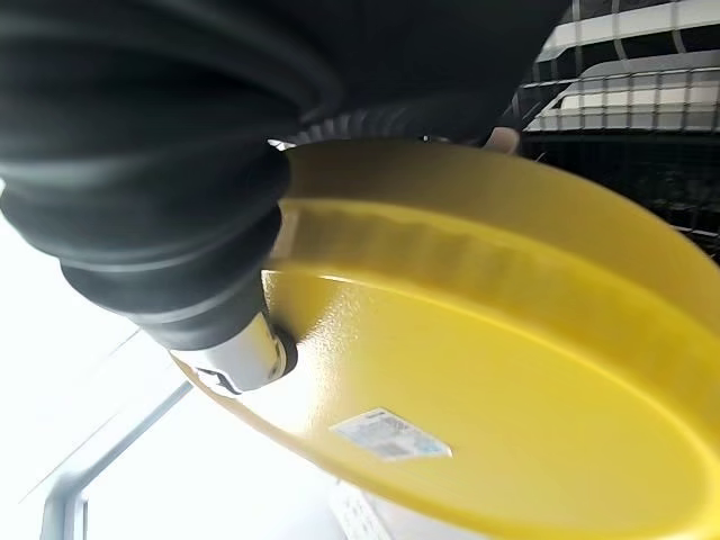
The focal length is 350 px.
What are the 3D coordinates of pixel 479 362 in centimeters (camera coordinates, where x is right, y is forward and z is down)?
(4.2, 10.8, 2.2)

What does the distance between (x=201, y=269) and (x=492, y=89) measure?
78 mm

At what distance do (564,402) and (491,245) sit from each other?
0.188ft

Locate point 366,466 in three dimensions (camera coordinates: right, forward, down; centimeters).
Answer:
(1.6, 21.6, 10.8)

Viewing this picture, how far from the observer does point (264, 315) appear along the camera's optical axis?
10.1cm

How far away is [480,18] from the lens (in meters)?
0.07

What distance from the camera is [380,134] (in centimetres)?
9.8

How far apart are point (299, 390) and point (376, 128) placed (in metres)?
0.12

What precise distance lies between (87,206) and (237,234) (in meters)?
0.02

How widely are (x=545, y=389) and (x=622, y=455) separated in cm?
3.5

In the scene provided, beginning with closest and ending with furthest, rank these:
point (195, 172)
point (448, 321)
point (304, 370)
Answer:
point (195, 172) → point (448, 321) → point (304, 370)

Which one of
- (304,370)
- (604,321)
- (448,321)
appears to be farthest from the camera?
(304,370)

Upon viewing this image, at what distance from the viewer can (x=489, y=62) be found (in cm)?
7.5

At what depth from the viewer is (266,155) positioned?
2.60 inches

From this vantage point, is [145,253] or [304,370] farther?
[304,370]

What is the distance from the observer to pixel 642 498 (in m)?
0.12

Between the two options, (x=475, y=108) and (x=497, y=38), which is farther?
(x=475, y=108)

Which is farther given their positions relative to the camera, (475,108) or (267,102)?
(475,108)

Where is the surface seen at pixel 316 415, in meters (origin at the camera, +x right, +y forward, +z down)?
(-0.013, 0.186, 0.067)

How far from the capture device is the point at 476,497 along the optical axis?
186 millimetres

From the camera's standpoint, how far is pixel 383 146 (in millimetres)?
96

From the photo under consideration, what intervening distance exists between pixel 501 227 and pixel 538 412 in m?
0.07

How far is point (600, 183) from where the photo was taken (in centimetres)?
44.4
